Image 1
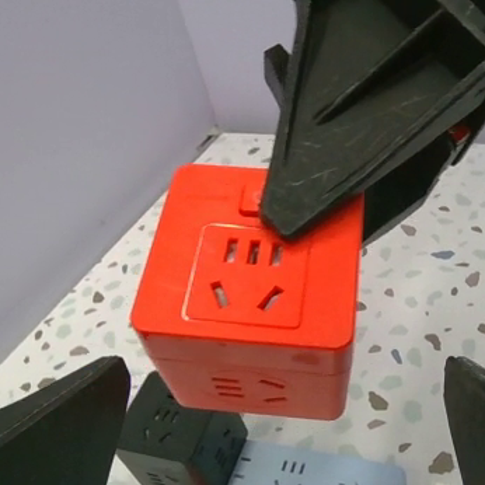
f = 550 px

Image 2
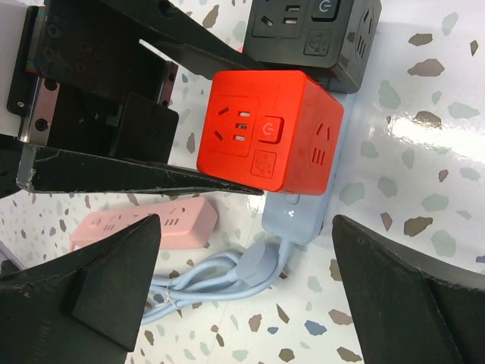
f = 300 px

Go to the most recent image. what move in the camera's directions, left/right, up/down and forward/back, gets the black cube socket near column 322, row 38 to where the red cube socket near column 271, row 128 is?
1.0 inches left; 1.9 inches down; 0.3 inches back
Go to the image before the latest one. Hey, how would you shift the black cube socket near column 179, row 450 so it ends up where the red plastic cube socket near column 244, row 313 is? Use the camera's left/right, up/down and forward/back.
2.4 inches right; 3.6 inches up; 7.0 inches back
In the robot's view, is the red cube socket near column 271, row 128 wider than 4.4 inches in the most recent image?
nope
